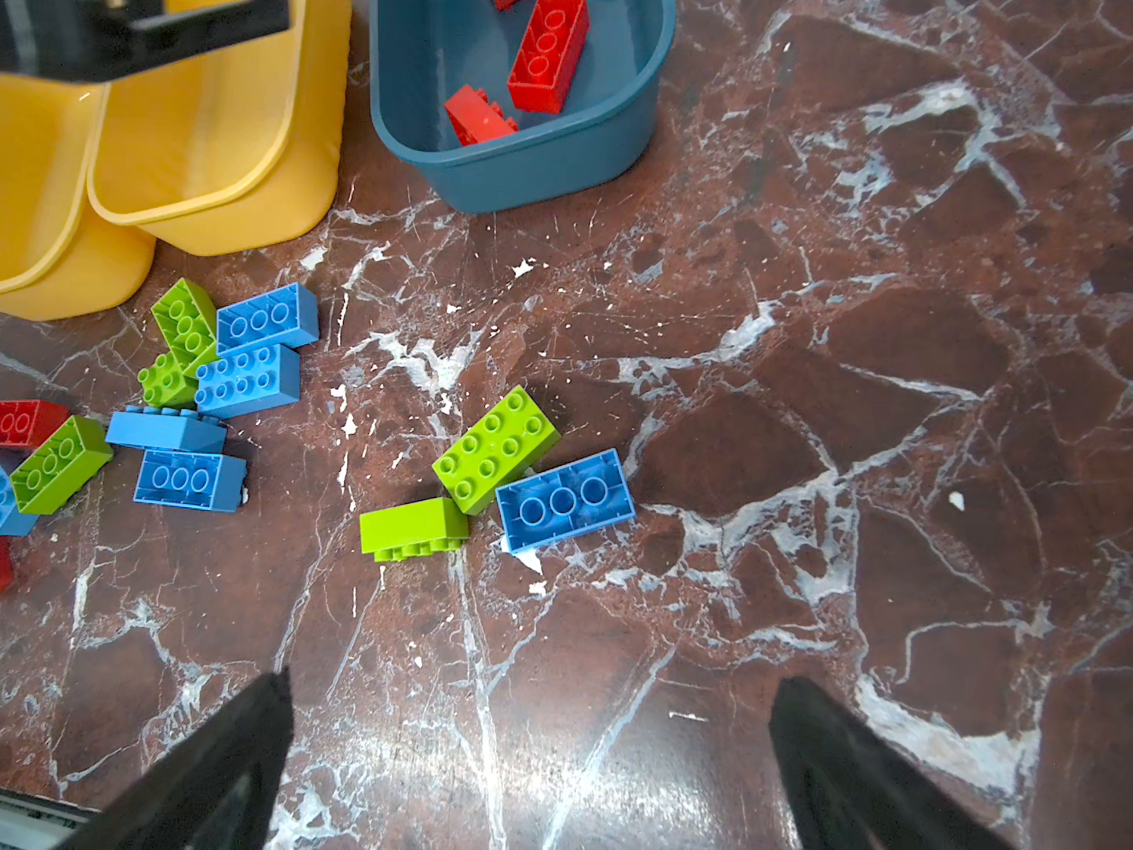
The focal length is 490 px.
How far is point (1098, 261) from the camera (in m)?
0.223
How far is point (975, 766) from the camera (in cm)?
19.6
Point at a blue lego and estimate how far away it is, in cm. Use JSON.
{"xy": [182, 479], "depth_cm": 31.3}
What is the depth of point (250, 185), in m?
0.289
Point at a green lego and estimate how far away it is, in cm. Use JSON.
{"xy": [424, 528], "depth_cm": 24.7}
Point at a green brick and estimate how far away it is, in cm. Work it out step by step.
Pixel: (511, 437)
Endpoints: (450, 493), (540, 410)
Size in pixels = √((540 - 450)² + (493 - 410)²) = 122 px
Actual size ≈ 6.2 cm
Distance = focal length × actual size / size in pixels = 490 × 6.2 / 122 = 24.9 cm
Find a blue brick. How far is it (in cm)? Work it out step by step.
Pixel: (574, 500)
Endpoints: (503, 523), (625, 482)
Size in pixels = √((625 - 503)² + (523 - 482)²) = 129 px
Actual size ≈ 6.5 cm
Distance = focal length × actual size / size in pixels = 490 × 6.5 / 129 = 24.7 cm
